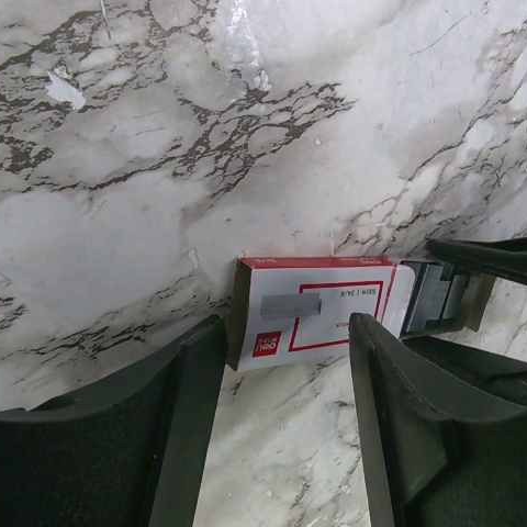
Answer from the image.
- the red-and-white box camera depth: 15cm
- the red-and-white box_width: 4cm
